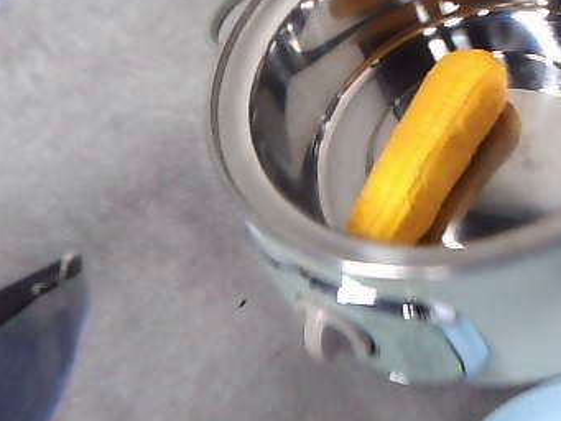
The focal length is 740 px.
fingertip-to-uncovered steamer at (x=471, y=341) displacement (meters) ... right 0.05, then down 0.11, then forward 0.13
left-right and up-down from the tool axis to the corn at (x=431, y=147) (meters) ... right 0.04, then down 0.07
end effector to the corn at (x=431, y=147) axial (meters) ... 0.22
